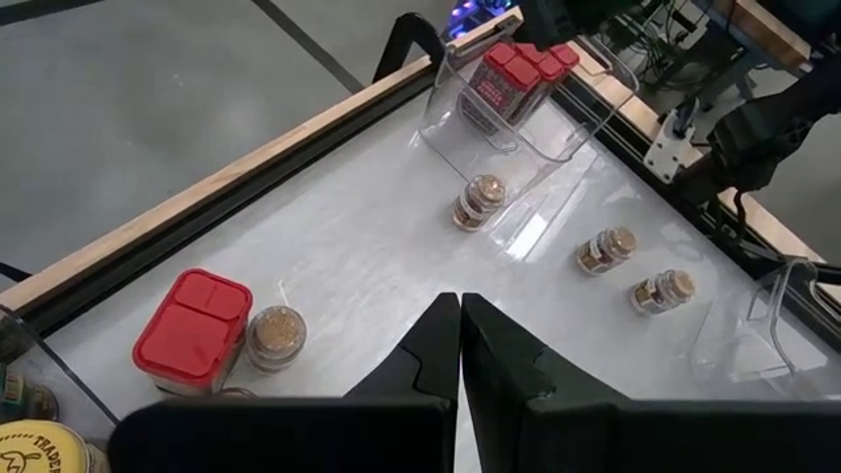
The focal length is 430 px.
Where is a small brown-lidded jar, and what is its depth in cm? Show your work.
Position in the image: (480, 201)
Edge pixels: (455, 224), (500, 180)
Size in pixels = sqrt((500 - 455)**2 + (224 - 180)**2) = 63 px
Real size ~ 6.7 cm
Distance from the camera = focal length * real size / size in pixels = 430 * 6.7 / 63 = 45.7 cm
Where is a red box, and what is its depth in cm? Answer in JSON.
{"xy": [188, 346], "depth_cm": 24.8}
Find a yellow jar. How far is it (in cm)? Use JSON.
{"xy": [42, 447], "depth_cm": 18.3}
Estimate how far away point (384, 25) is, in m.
1.947
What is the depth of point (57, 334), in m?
0.294
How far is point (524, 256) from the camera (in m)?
0.483
